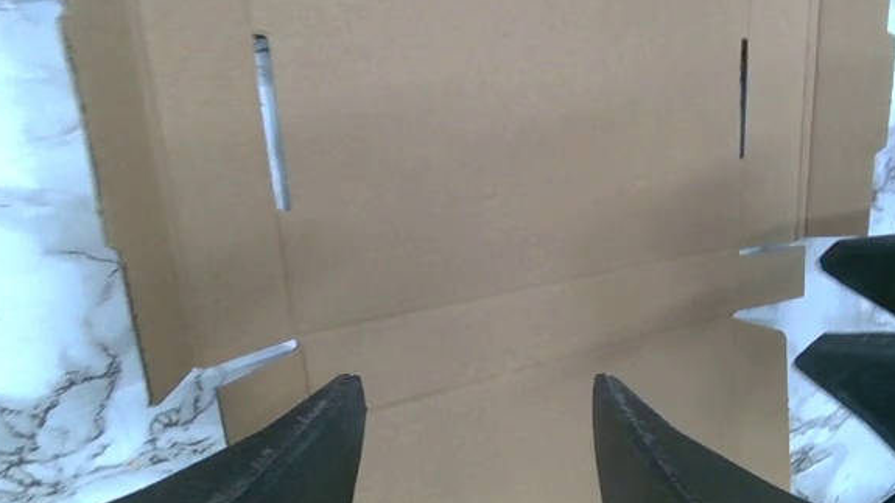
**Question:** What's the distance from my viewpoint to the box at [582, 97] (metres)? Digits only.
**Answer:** 0.249

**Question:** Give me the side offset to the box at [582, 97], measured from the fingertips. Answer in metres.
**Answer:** right by 0.036

